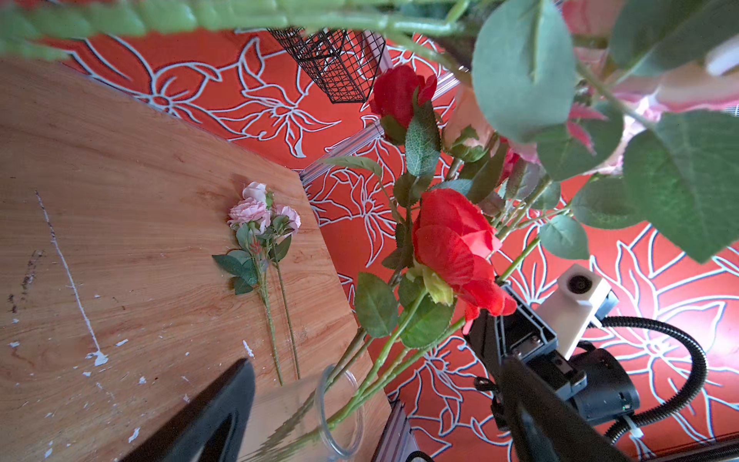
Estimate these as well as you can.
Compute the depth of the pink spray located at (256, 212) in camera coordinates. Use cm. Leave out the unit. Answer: 48.2
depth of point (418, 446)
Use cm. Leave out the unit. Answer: 73.5
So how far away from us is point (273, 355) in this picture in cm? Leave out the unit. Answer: 43.6
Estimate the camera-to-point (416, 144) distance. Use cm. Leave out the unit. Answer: 20.2
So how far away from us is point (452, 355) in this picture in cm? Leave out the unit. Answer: 72.8
